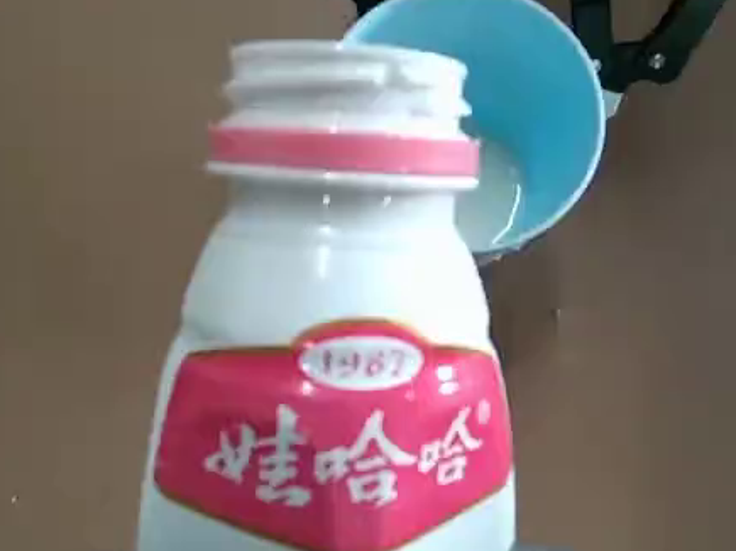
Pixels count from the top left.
The z-distance from the camera to the bottle seen at (x=334, y=433) is 7.5 cm.
The z-distance from the camera to the point at (x=164, y=103) is 27.0 cm.
The z-distance from the camera to the point at (x=679, y=436) is 23.4 cm.
The z-distance from the camera to the point at (x=471, y=521) is 8.6 cm.
The z-distance from the camera to the point at (x=39, y=504) is 24.2 cm.
The z-distance from the camera to the point at (x=273, y=474) is 7.6 cm.
The point at (x=293, y=320) lies at roughly 8.0 cm from the camera.
The point at (x=241, y=484) is at a depth of 7.7 cm.
